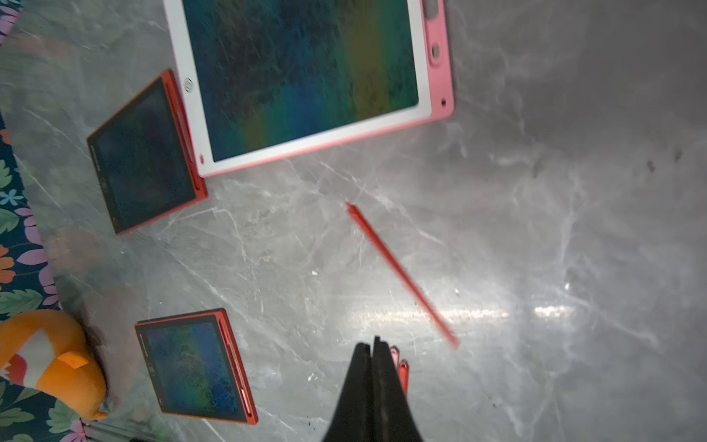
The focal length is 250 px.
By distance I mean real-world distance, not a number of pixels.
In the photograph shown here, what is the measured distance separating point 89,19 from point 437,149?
1.613 feet

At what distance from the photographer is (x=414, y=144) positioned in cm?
19.3

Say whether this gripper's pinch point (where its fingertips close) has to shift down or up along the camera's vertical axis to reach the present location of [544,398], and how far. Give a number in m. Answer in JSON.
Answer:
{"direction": "down", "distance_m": 0.075}

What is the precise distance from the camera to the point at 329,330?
0.253 m

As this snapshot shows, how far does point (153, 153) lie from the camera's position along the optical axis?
1.048 feet

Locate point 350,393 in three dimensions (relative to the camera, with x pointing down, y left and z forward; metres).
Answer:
(0.047, 0.002, 0.071)

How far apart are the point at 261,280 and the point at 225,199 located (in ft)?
0.316

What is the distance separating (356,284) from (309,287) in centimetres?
5.4

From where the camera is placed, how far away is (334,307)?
0.247 metres

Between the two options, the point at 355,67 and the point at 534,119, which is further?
the point at 355,67

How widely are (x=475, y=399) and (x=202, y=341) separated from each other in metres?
0.340

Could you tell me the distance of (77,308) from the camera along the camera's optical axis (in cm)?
49.3

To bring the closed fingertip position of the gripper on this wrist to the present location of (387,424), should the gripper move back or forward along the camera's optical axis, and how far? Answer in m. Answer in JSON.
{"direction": "back", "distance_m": 0.039}

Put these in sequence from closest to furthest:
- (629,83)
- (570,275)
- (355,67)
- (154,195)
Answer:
(629,83) < (570,275) < (355,67) < (154,195)

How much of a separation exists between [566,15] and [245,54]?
25.2 cm

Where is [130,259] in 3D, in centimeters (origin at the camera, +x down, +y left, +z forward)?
(5.9, 35.4, 38.7)

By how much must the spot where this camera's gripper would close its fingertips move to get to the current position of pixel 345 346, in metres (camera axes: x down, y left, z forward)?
(0.069, 0.012, 0.153)

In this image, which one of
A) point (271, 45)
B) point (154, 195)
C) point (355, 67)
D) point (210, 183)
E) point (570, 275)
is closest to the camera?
point (570, 275)

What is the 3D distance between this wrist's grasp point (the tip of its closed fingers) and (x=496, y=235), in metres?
0.138

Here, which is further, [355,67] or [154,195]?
[154,195]

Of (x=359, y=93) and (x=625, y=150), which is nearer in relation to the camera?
(x=625, y=150)

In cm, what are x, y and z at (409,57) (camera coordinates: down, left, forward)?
(-11.1, -3.9, 18.2)

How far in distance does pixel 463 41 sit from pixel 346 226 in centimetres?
15.7

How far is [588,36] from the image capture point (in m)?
0.145

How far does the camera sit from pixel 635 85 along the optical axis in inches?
5.54

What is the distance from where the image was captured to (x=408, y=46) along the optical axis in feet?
0.595

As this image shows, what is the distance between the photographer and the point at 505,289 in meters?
0.184
